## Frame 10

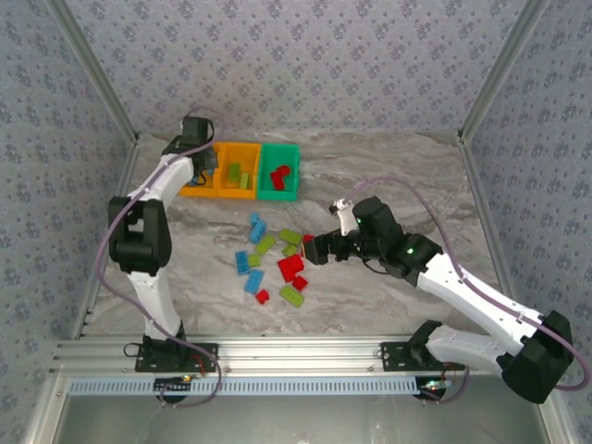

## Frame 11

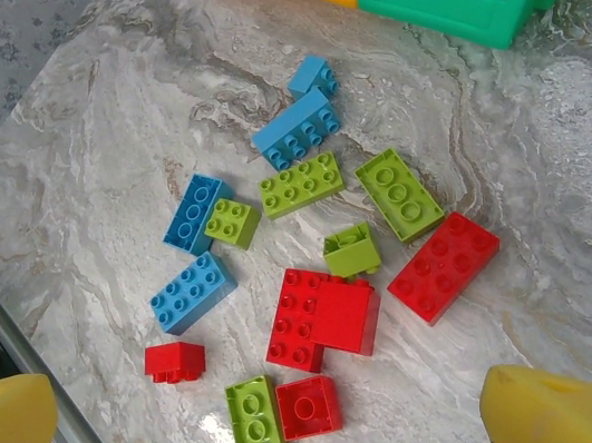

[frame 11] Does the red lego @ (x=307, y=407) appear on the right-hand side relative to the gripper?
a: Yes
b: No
a
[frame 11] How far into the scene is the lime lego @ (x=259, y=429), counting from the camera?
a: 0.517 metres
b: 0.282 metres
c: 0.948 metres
b
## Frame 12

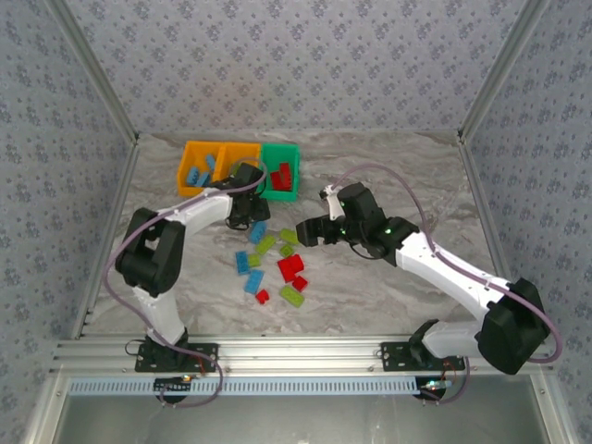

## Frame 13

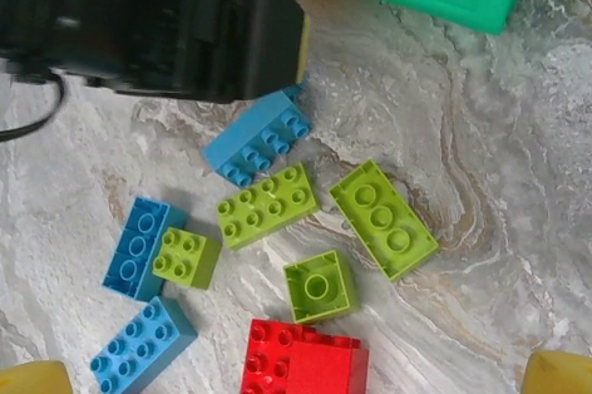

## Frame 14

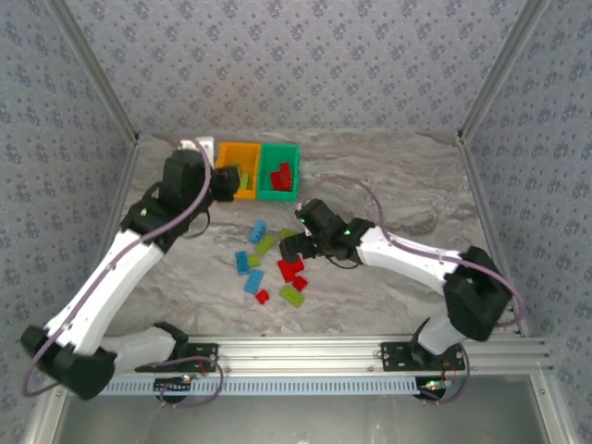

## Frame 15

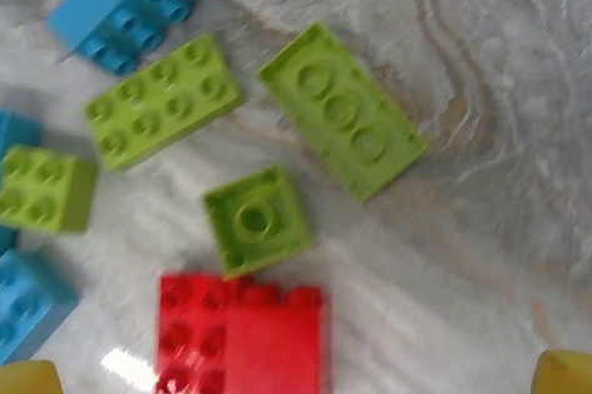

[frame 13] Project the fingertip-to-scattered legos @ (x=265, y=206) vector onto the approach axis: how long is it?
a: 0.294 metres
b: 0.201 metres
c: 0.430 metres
b
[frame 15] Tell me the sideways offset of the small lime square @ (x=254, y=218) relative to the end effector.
Left: 0.014 metres
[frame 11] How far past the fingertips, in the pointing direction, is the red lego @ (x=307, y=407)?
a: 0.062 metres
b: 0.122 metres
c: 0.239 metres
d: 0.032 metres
b
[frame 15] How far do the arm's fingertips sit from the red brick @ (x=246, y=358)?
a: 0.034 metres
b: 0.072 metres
b
